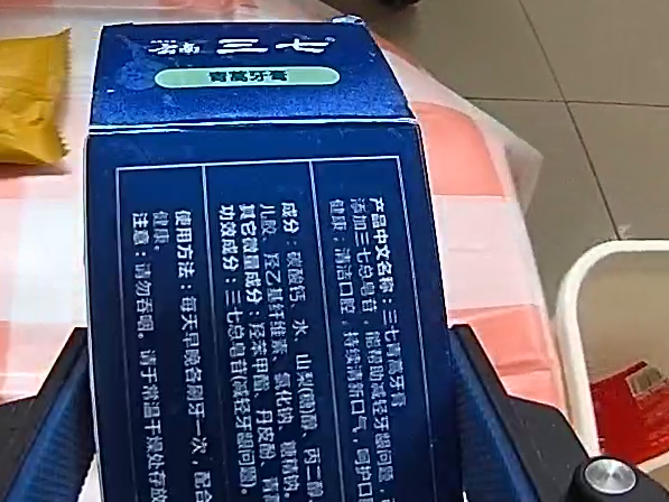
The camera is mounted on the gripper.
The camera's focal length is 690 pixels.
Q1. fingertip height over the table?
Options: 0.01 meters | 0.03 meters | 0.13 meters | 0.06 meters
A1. 0.13 meters

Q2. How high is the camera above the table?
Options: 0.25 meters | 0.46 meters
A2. 0.25 meters

